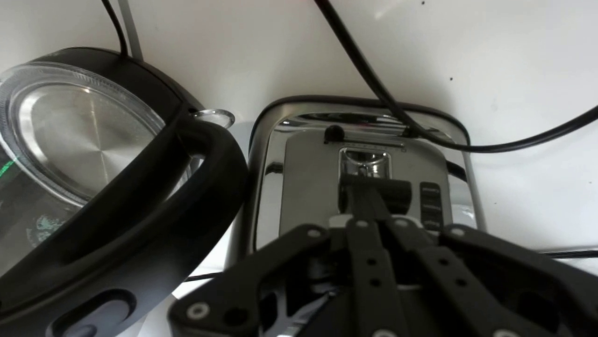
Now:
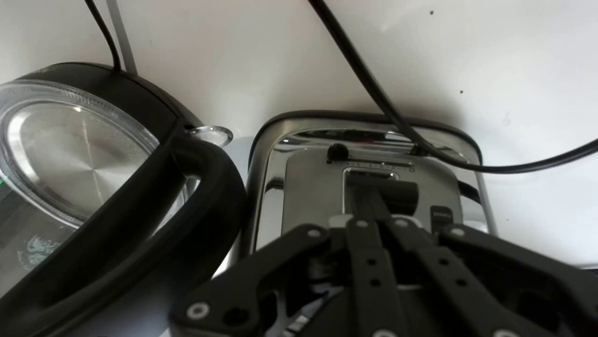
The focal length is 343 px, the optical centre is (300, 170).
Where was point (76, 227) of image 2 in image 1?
[83, 208]
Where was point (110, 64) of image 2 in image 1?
[117, 50]
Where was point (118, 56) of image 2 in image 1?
[126, 42]
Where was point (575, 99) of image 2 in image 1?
[557, 86]
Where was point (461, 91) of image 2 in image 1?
[451, 79]
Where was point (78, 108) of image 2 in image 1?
[88, 90]
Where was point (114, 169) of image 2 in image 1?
[120, 150]
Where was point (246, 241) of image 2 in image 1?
[248, 213]
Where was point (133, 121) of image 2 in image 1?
[141, 102]
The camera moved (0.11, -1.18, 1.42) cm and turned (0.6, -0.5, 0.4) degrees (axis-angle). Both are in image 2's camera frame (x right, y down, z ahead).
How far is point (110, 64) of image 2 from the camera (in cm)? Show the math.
In image 1: (117, 50)
Lens distortion: small
With the camera's turn undone = (117, 50) rotated by (-0.6, 0.5, -0.4) degrees = (121, 56)
Disparity in x = 121 - 110 = 11 px
Pixels from centre = 121 - 300 = -179 px
Depth = (focal length × move right - pixels from centre × move ahead) / disparity = (343 × 0.11 - (-179) × 1.42) / 11 = (37.73 - (-254.18)) / 11 = 291.91 / 11 = 26.5 cm
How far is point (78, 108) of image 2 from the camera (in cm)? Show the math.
In image 1: (88, 90)
Lens distortion: small
With the camera's turn undone = (88, 90) rotated by (-0.6, 0.5, -0.4) degrees = (92, 96)
Disparity in x = 92 - 78 = 14 px
Pixels from centre = 92 - 300 = -208 px
Depth = (focal length × move right - pixels from centre × move ahead) / disparity = (343 × 0.11 - (-208) × 1.42) / 14 = (37.73 - (-295.36)) / 14 = 333.09 / 14 = 23.8 cm
